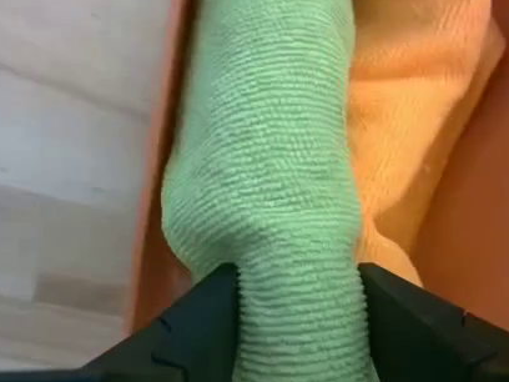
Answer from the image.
Prompt: Compute the displacement from the fingertips to the orange towel @ (429, 41) in the end-effector frame. Answer in inches.
Response: Right by 1.9 in, up by 2.5 in and forward by 2.6 in

Prompt: How far are the pincers' tips from the green towel @ (261, 204)? Answer in inches.
Response: 1.1 in

